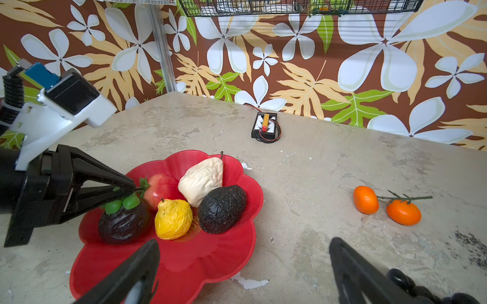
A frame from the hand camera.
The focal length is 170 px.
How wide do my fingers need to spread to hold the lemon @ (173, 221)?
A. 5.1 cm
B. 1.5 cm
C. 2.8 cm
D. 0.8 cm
A
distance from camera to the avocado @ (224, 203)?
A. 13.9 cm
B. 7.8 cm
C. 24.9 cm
C
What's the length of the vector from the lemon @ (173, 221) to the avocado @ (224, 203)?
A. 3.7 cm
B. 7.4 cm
B
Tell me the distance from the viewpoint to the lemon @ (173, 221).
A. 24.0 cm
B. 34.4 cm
A
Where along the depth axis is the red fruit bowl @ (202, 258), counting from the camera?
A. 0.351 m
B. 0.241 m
B
